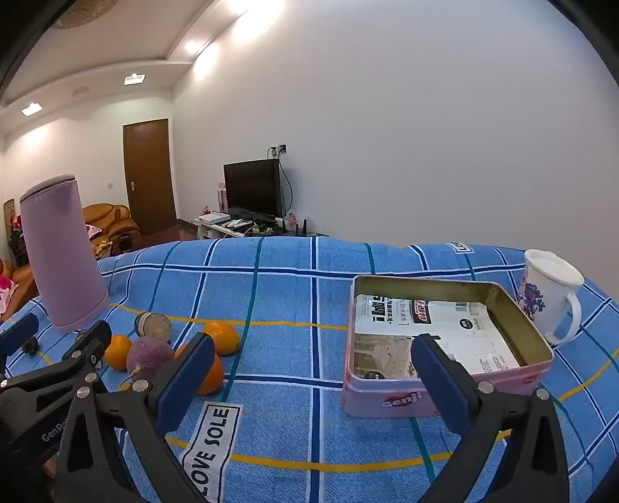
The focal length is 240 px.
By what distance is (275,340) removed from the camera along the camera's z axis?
9.59 inches

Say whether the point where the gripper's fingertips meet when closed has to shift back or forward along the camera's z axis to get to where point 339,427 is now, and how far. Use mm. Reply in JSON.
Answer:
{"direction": "forward", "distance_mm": 22}

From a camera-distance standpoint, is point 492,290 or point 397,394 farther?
point 492,290

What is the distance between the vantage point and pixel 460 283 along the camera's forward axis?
25.9cm

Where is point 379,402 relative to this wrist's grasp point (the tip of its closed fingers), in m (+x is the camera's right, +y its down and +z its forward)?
(0.047, 0.061, 0.017)

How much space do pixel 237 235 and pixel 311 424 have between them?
1727 millimetres

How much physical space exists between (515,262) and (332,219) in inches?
53.51

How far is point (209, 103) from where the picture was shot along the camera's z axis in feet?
7.210

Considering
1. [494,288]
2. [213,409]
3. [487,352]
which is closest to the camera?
[213,409]

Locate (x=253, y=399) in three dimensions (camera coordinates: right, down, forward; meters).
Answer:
(-0.050, 0.111, 0.174)

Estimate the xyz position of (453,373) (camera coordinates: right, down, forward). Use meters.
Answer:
(0.051, 0.038, 0.068)

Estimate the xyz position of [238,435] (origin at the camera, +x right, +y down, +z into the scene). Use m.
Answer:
(-0.056, 0.127, 0.140)

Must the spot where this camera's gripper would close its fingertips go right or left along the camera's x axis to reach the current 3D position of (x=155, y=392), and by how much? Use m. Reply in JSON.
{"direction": "left", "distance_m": 0.052}

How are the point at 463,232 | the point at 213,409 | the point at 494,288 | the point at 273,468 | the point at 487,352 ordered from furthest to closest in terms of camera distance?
the point at 463,232
the point at 494,288
the point at 487,352
the point at 213,409
the point at 273,468

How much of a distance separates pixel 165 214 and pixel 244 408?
15.065 ft

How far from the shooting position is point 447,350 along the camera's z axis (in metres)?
0.213

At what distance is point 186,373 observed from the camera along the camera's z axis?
73mm

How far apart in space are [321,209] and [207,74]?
8.340ft

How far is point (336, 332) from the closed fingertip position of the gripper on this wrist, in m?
0.134

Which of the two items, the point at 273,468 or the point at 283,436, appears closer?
the point at 273,468

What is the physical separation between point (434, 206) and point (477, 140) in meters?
0.439

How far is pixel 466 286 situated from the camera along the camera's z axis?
0.855 ft

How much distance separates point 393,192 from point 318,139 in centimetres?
64.1

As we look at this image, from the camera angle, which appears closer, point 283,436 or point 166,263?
point 283,436

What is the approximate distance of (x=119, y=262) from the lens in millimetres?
350

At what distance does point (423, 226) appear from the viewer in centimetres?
118.0

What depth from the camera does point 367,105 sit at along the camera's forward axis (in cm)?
112.8
